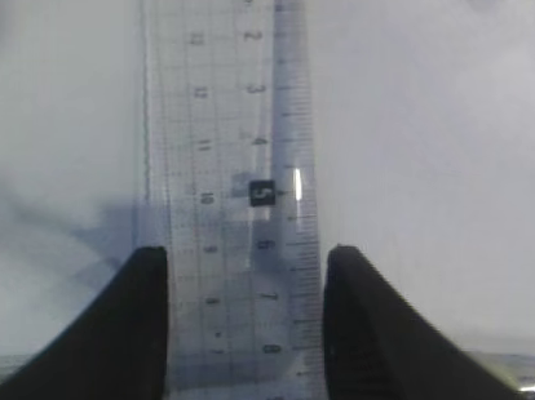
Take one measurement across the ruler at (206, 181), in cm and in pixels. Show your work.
True size ≈ 3.3 cm
Opposite edges: (146, 185), (313, 175)
Apparent size = √((313 − 146)² + (185 − 175)²) = 167 px
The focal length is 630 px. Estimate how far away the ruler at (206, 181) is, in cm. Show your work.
Distance from the camera = focal length × true size / apparent size = 630 × 3.3 / 167 = 12.4 cm
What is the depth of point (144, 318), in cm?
9.6
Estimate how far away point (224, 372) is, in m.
0.13
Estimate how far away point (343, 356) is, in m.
0.10
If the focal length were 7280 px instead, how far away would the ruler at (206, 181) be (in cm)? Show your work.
Distance from the camera = focal length × true size / apparent size = 7280 × 3.3 / 167 = 143.9 cm
